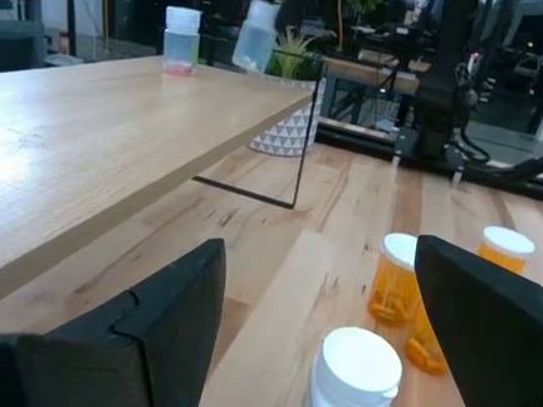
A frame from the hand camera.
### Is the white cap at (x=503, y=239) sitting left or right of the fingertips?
Right

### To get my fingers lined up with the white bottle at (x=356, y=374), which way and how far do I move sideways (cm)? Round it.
Right 2cm

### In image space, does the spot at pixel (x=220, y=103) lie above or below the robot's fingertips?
Above

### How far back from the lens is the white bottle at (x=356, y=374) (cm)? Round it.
18cm

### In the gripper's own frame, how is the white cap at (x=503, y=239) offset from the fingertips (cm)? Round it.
Right 19cm / down 12cm / forward 24cm

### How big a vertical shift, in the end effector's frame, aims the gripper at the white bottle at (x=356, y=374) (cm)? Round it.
Down 9cm

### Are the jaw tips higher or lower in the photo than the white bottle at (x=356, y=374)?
Higher

